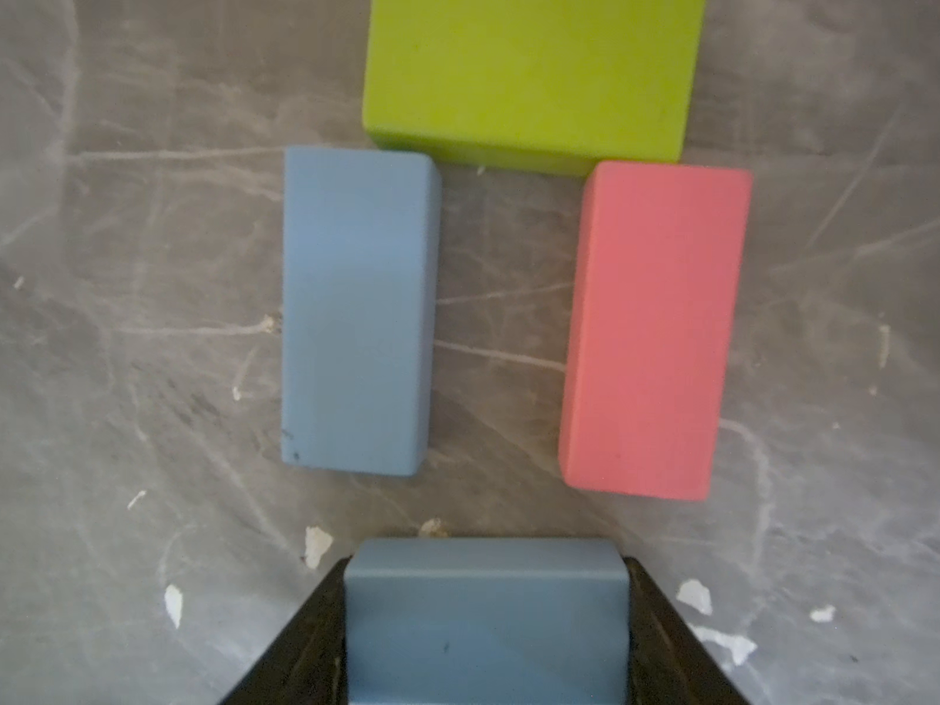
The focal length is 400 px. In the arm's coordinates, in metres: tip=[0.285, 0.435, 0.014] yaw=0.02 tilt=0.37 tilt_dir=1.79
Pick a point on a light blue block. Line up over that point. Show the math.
Light blue block: at (484, 621)
Where the gripper would land: (482, 581)
Offset right in the image ~ 0.001 m
Offset up in the image ~ 0.003 m
Image right, in the arm's axes = (cos(yaw), sin(yaw)) = (cos(0.02), sin(0.02)) = (1.000, 0.020)
Image up, in the arm's axes = (-sin(yaw), cos(yaw)) = (-0.020, 1.000)
Move = offset right * image right + offset up * image up = 0.001 * (1.000, 0.020) + 0.003 * (-0.020, 1.000) = (0.001, 0.003) m
New position = tip + move = (0.285, 0.435) + (0.001, 0.003) = (0.286, 0.438) m
Length of the move = sqrt(0.001**2 + 0.003**2) = 0.003 m
Lined up before moving (within 0.02 m)? 0.003 < 0.02, so yes
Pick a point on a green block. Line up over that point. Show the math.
Green block: at (532, 80)
Where the gripper would land: (482, 581)
Offset right in the image ~ 0.009 m
Offset up in the image ~ 0.098 m
Image right, in the arm's axes = (cos(yaw), sin(yaw)) = (cos(0.02), sin(0.02)) = (1.000, 0.020)
Image up, in the arm's axes = (-sin(yaw), cos(yaw)) = (-0.020, 1.000)
Move = offset right * image right + offset up * image up = 0.009 * (1.000, 0.020) + 0.098 * (-0.020, 1.000) = (0.007, 0.098) m
New position = tip + move = (0.285, 0.435) + (0.007, 0.098) = (0.292, 0.533) m
Length of the move = sqrt(0.007**2 + 0.098**2) = 0.098 m
Lined up before moving (within 0.02 m)? 0.098 >= 0.02, so no
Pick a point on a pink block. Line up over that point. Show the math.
Pink block: at (657, 331)
Where the gripper would land: (482, 581)
Offset right in the image ~ 0.033 m
Offset up in the image ~ 0.056 m
Image right, in the arm's axes = (cos(yaw), sin(yaw)) = (cos(0.02), sin(0.02)) = (1.000, 0.020)
Image up, in the arm's axes = (-sin(yaw), cos(yaw)) = (-0.020, 1.000)
Move = offset right * image right + offset up * image up = 0.033 * (1.000, 0.020) + 0.056 * (-0.020, 1.000) = (0.032, 0.057) m
New position = tip + move = (0.285, 0.435) + (0.032, 0.057) = (0.317, 0.492) m
Length of the move = sqrt(0.032**2 + 0.057**2) = 0.065 m
Lined up before moving (within 0.02 m)? 0.065 >= 0.02, so no
